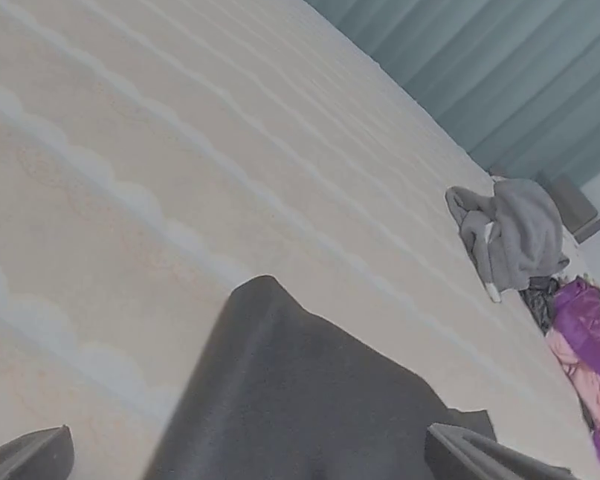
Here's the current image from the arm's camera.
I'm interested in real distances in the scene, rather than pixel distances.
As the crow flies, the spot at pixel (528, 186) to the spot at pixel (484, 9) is 115 cm.
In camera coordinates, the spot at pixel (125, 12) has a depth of 27 cm.
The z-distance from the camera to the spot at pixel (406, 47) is 142 cm.
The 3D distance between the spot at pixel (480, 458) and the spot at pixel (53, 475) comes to 10 cm.
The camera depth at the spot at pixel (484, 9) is 129 cm.
